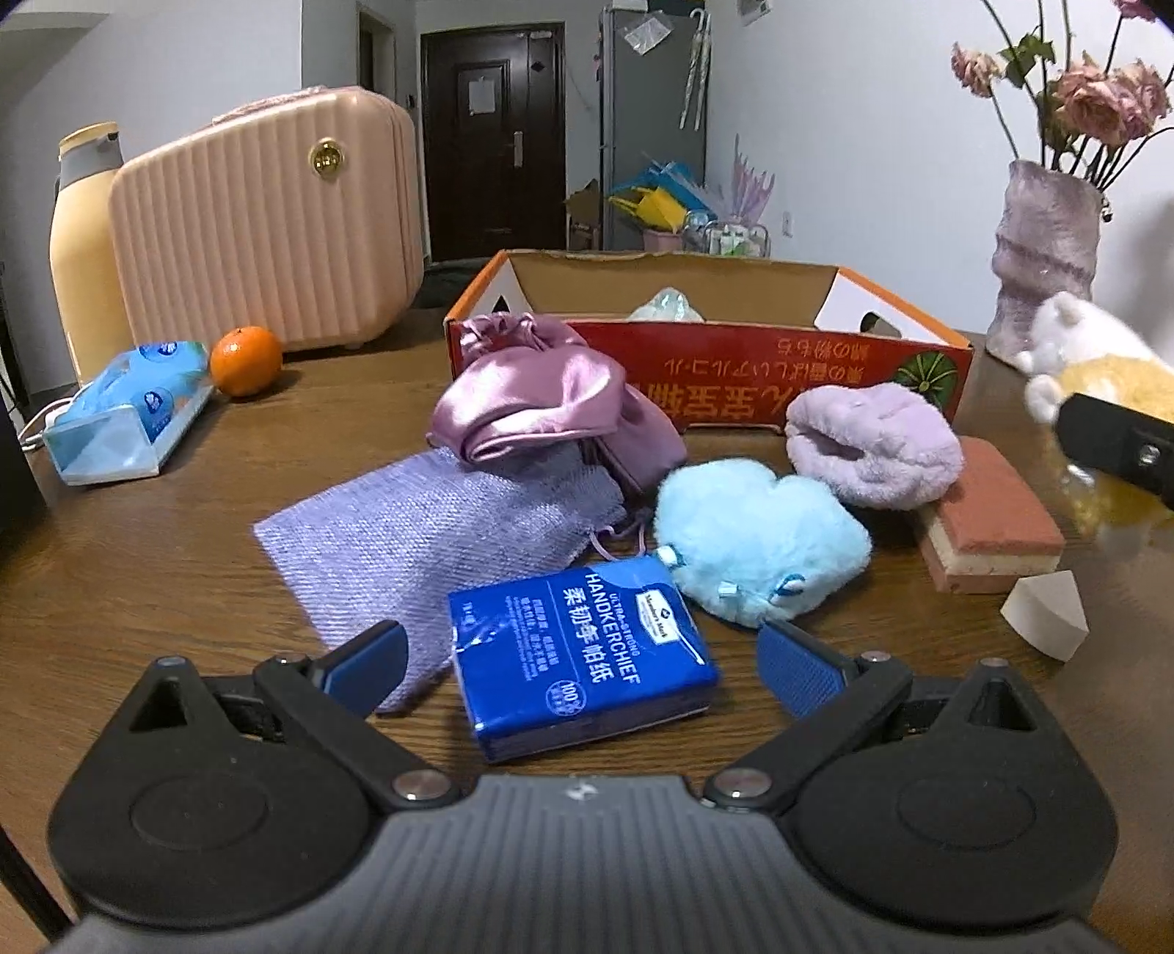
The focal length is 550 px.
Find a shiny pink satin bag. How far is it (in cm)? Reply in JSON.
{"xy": [536, 401], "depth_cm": 21.5}
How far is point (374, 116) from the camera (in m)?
0.339
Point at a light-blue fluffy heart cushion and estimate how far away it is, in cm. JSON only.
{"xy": [756, 536], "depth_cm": 18.7}
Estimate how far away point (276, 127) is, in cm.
31.9
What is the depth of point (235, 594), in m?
0.209
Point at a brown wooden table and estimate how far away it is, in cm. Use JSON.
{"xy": [184, 536], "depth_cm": 24.0}
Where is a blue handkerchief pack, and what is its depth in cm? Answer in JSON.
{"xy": [580, 654], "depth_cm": 15.8}
